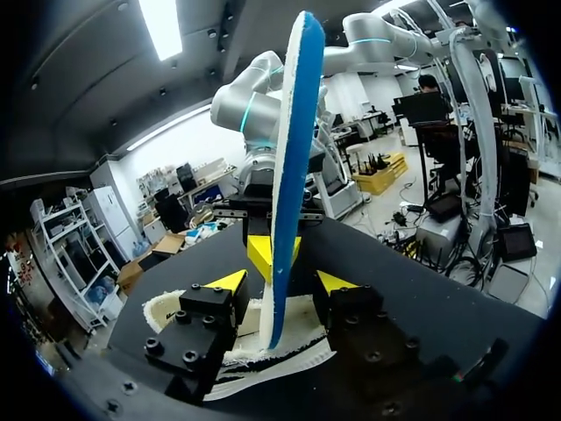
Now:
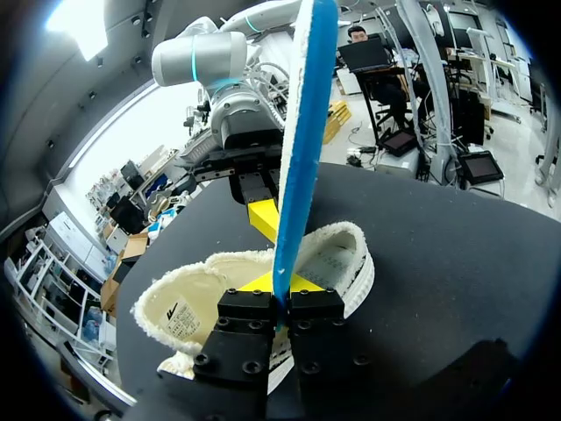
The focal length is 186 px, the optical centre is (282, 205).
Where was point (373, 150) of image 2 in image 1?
[421, 209]
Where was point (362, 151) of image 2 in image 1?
[409, 209]
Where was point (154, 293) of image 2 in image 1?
[162, 300]
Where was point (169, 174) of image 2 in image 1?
[222, 187]
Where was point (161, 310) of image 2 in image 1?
[163, 311]
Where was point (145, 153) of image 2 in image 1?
[203, 160]
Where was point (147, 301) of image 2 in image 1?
[156, 303]
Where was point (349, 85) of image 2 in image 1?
[409, 136]
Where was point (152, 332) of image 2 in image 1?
[150, 323]
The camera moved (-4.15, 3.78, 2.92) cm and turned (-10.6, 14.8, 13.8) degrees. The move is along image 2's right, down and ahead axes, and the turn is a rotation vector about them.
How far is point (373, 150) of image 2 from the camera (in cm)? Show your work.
In image 1: (421, 209)
Lens distortion: too large to triangulate
Depth by eye ≈ 159.3 cm
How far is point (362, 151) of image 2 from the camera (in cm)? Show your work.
In image 1: (409, 209)
Lens distortion: too large to triangulate
Depth by eye ≈ 166.1 cm
